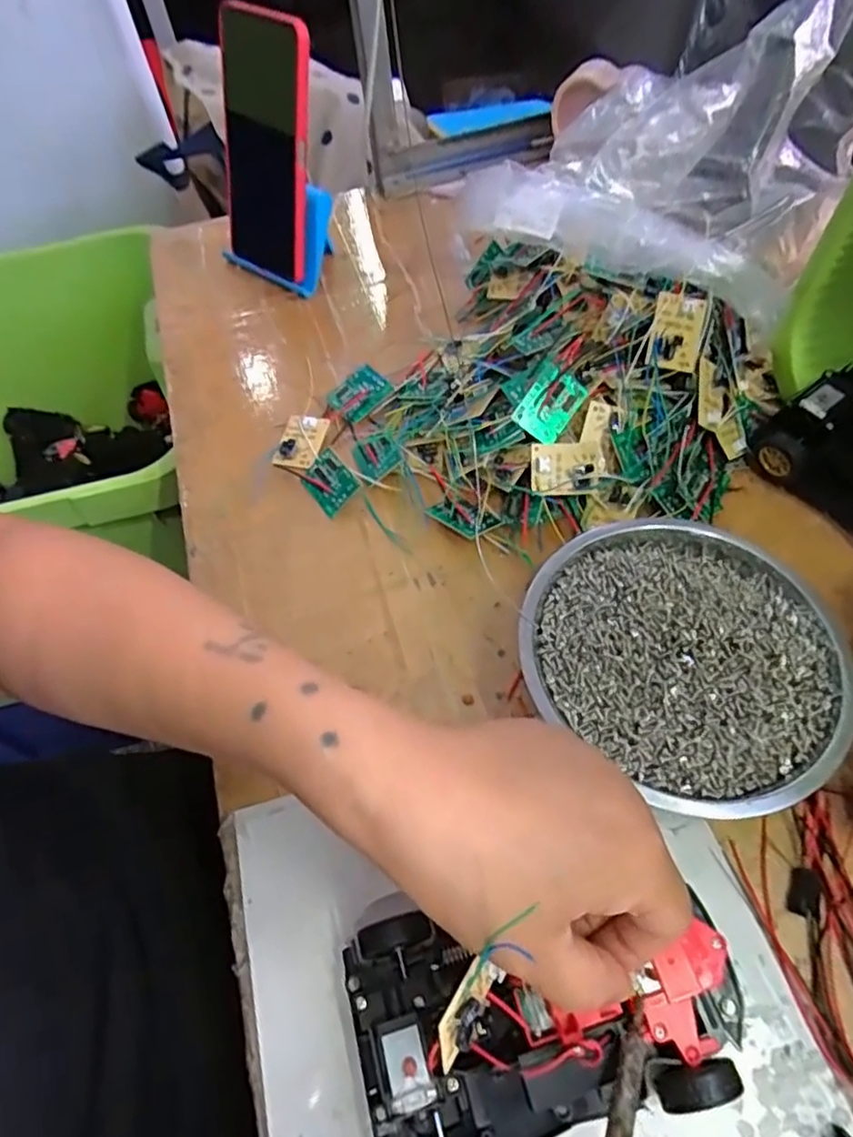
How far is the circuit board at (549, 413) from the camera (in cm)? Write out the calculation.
Edge pixels: (572, 375), (528, 435)
True span ≈ 4.3 cm
Apparent span = √((572 - 528)² + (435 - 375)²) = 74 px
Focal length ≈ 640 px
Depth = focal length · true span / apparent span = 640 · 4.3 / 74 = 37.2 cm
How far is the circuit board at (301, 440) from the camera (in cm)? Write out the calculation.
Edge pixels: (313, 416), (290, 469)
True span ≈ 3.9 cm
Apparent span = √((313 - 290)² + (469 - 416)²) = 58 px
Depth = focal length · true span / apparent span = 640 · 3.9 / 58 = 43.0 cm
